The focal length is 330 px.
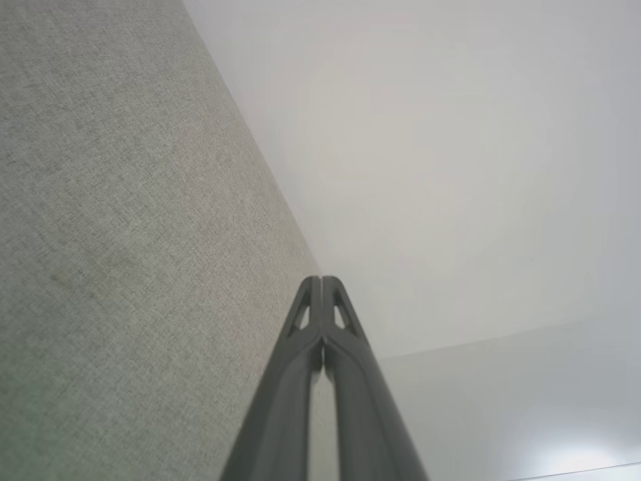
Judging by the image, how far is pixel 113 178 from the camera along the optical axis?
0.18 metres

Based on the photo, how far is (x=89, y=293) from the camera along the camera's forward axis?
14.9 cm

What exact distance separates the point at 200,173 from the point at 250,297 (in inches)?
4.07

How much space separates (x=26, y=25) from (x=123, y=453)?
21.0cm

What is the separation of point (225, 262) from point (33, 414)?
0.14 meters

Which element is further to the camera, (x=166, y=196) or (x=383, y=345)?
(x=383, y=345)

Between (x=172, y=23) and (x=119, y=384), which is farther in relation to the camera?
(x=172, y=23)

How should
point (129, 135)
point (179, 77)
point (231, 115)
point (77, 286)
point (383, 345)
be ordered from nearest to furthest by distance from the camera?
point (77, 286) → point (129, 135) → point (179, 77) → point (231, 115) → point (383, 345)

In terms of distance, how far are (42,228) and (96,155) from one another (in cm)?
5.1

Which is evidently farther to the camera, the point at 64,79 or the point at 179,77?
the point at 179,77

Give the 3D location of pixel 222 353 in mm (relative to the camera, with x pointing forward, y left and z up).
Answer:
(215, 64, -73)

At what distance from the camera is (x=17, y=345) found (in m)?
0.12

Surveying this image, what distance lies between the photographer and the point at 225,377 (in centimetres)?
21.2

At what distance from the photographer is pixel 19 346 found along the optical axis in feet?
0.40

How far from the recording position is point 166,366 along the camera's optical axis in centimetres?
17.5

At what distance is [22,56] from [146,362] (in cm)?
15.9

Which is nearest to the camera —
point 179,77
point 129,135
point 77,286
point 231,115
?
point 77,286

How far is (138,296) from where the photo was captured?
17.1 centimetres

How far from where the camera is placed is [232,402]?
212 mm

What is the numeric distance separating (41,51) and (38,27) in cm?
1.5

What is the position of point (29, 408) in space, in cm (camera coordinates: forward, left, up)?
(11.9, 10.7, -6.2)

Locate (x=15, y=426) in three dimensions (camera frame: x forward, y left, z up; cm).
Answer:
(11.4, 10.9, -6.7)

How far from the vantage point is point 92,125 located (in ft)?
0.57
